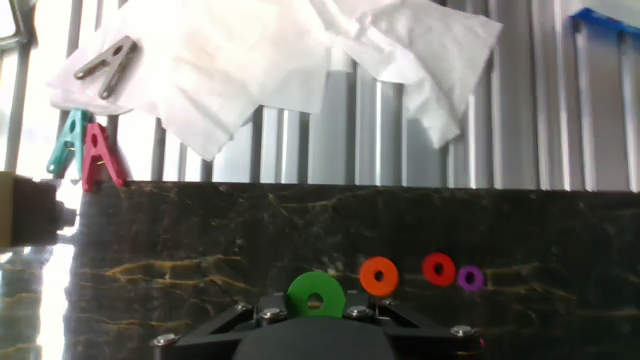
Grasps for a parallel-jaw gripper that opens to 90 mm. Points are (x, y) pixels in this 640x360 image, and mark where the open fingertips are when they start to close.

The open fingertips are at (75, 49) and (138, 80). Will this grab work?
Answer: Yes

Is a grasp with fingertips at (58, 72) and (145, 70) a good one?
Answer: No

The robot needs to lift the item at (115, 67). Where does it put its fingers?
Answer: [[88, 46], [134, 80]]

